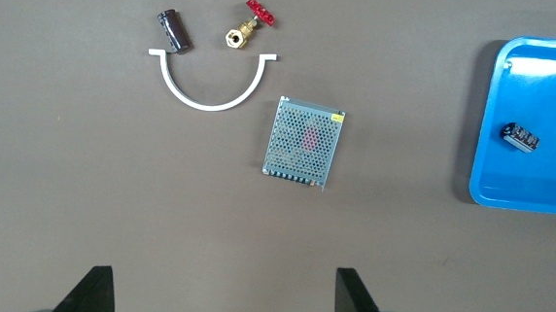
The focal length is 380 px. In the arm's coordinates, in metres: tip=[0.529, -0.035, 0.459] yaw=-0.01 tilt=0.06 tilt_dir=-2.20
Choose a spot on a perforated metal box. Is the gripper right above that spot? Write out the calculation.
Perforated metal box: pixel (306, 127)
Where the gripper would land: (252, 143)
Offset right in the picture ≈ 0.085 m
Offset up in the picture ≈ 0.029 m
Picture right, in the arm's axes = (cos(yaw), sin(yaw)) = (cos(-0.01), sin(-0.01)) = (1.000, -0.010)
Picture up, in the arm's axes = (-sin(yaw), cos(yaw)) = (0.010, 1.000)
Move = offset right * picture right + offset up * picture up = 0.085 * (1.000, -0.010) + 0.029 * (0.010, 1.000) = (0.085, 0.028) m
Target = tip + move = (0.529, -0.035) + (0.085, 0.028) = (0.614, -0.007) m
Length of the move = sqrt(0.085^2 + 0.028^2) = 0.089 m
Lined up (within 0.02 m)? 0.089 >= 0.02, so no
